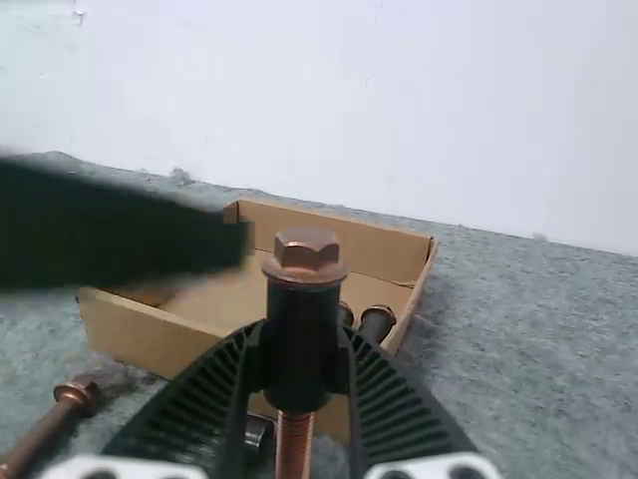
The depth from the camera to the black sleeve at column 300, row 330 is 10 cm.
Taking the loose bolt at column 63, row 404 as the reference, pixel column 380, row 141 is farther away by 24 cm.
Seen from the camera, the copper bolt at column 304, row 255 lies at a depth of 9 cm.
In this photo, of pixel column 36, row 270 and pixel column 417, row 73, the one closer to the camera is pixel column 36, row 270.
